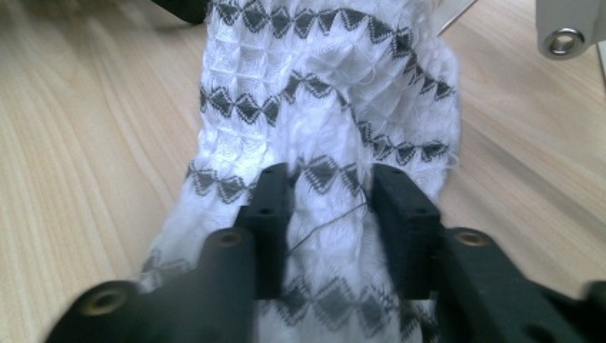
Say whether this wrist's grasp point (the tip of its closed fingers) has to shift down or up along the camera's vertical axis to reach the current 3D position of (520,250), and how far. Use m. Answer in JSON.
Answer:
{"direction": "down", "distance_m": 0.022}

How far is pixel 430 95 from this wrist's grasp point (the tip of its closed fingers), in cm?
5.3

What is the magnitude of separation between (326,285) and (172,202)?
0.074 meters

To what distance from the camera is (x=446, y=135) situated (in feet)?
0.361

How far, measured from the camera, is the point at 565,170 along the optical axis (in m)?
0.127

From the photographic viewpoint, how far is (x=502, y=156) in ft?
0.430

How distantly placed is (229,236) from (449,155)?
8.0 centimetres

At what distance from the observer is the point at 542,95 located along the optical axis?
0.147m

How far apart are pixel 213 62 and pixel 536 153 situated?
138 mm

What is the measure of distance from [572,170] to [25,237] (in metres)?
0.222

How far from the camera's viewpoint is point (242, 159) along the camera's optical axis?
0.363 ft

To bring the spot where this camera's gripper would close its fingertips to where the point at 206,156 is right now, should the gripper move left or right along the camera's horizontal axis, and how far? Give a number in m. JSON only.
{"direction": "left", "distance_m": 0.045}

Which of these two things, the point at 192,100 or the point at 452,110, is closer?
the point at 452,110

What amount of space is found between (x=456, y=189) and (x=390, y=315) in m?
0.062

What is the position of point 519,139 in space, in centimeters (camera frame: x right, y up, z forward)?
(9.5, 1.4, 13.5)

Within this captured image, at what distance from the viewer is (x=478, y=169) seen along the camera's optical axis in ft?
0.421

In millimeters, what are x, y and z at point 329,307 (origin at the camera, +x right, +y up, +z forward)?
(6, -33, 75)

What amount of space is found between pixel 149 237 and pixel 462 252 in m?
0.106

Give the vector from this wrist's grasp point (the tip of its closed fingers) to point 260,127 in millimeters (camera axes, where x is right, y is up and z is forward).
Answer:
(-24, 22, 1)

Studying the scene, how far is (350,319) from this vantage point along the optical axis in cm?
7.4

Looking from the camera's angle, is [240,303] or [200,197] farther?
[200,197]

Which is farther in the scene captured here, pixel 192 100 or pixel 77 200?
pixel 192 100

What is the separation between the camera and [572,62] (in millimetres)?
156

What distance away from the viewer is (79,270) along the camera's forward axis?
0.375 ft

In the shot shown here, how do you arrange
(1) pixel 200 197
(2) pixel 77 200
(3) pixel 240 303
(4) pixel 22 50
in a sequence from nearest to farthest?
(3) pixel 240 303
(1) pixel 200 197
(2) pixel 77 200
(4) pixel 22 50

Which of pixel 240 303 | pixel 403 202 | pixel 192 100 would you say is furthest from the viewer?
pixel 192 100

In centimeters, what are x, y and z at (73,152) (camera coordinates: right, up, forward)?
(-10.5, 0.9, 14.2)
